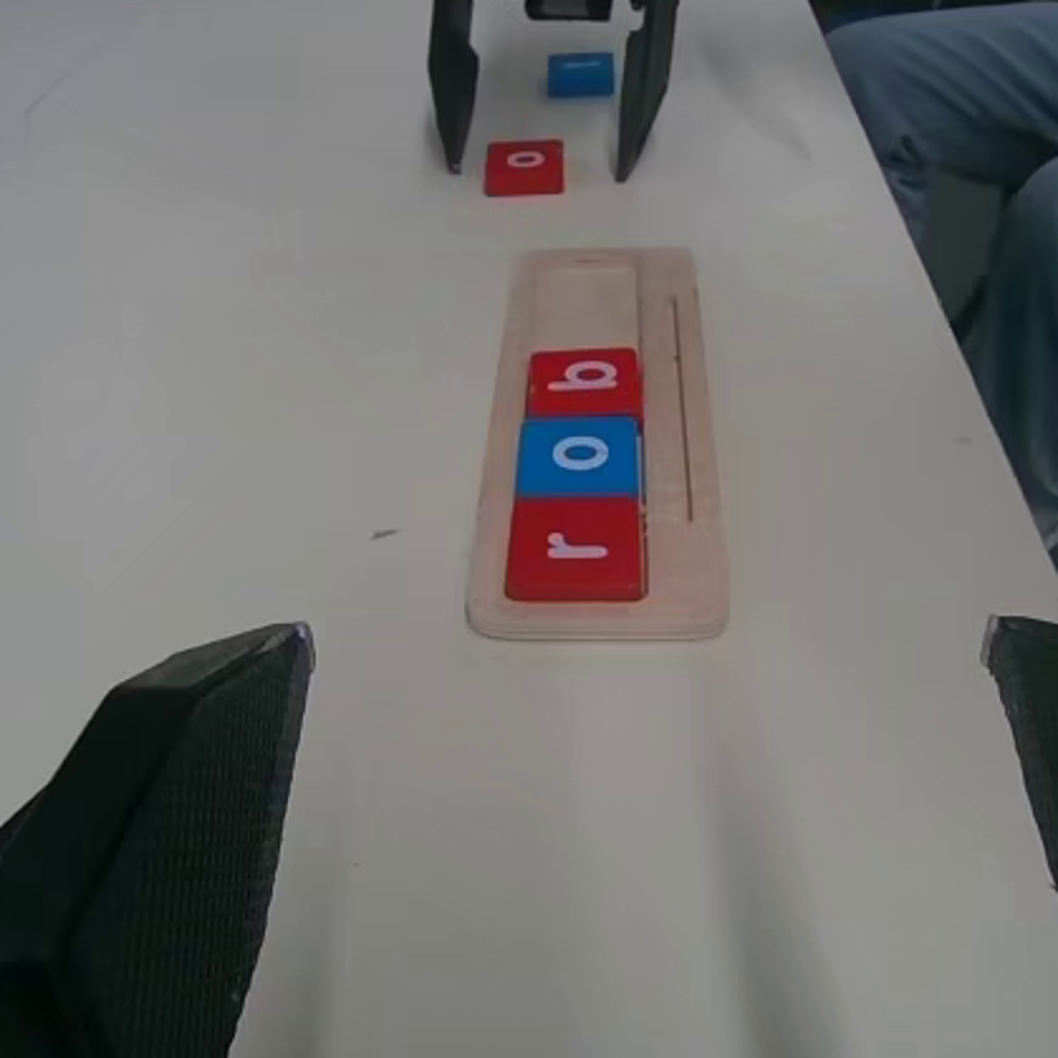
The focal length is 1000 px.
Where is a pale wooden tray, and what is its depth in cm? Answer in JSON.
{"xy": [576, 299], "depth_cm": 30.6}
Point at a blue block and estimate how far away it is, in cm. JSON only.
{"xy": [571, 458], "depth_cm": 24.5}
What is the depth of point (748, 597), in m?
0.221
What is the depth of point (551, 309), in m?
0.302
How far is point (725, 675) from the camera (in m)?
0.206
